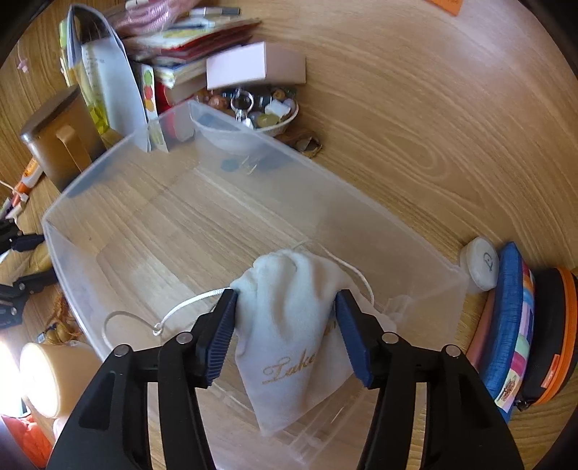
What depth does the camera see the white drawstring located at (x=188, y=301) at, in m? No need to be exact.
0.15 meters
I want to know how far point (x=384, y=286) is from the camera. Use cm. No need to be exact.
17 centimeters
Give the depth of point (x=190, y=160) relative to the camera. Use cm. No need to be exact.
22 centimeters
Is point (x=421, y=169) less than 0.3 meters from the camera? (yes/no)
Yes
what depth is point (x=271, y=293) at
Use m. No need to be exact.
0.11 meters
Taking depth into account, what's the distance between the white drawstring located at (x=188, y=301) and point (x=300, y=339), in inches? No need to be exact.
4 inches
